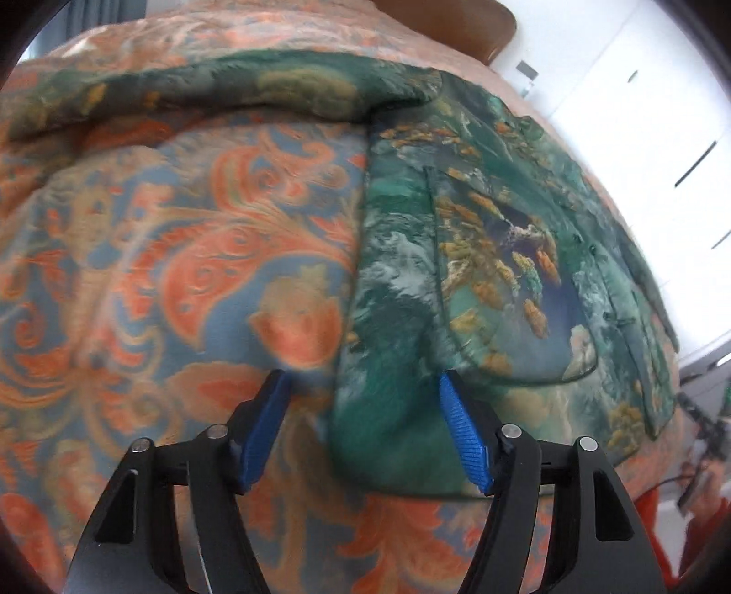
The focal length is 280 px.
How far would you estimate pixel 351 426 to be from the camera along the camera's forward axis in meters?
0.106

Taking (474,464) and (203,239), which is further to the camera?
(203,239)

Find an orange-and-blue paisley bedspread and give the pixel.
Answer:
(192, 256)

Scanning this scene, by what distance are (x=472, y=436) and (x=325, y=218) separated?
0.433 ft

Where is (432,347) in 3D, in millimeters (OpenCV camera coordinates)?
(30, 20, 119)

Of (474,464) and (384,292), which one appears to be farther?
(384,292)

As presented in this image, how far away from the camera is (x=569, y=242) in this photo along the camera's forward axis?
21.5 centimetres

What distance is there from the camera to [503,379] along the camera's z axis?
0.115m

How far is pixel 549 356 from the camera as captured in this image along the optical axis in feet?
0.425

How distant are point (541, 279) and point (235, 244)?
18.1 centimetres

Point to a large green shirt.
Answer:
(480, 256)

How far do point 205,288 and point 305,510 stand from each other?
0.344 ft

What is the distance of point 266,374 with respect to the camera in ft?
0.365

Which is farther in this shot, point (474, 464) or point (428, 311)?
point (428, 311)

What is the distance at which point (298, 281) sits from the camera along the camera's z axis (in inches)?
5.11

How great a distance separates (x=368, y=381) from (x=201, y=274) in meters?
0.087

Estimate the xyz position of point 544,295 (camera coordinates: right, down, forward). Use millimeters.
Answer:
(113, -4, 151)

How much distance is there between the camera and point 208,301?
10.9 cm

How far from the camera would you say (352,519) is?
0.096 meters
